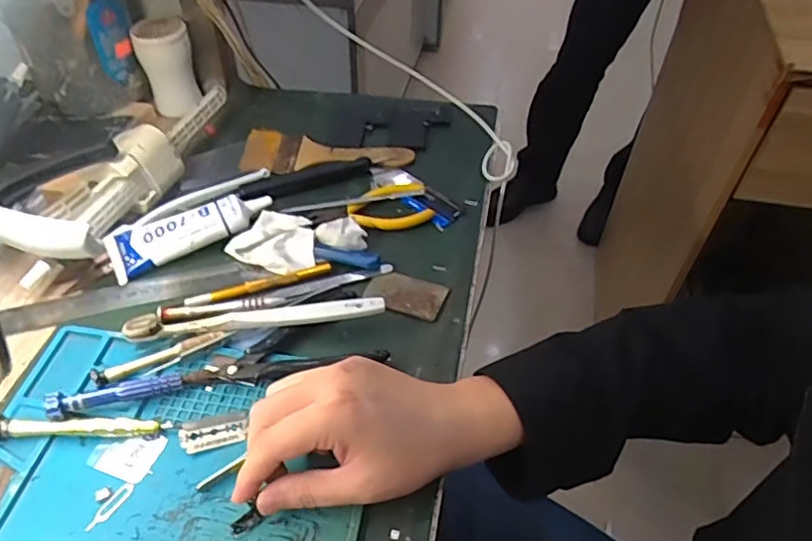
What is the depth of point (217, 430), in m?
0.376
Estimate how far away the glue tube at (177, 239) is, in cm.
48.9
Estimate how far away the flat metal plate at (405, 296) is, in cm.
45.3
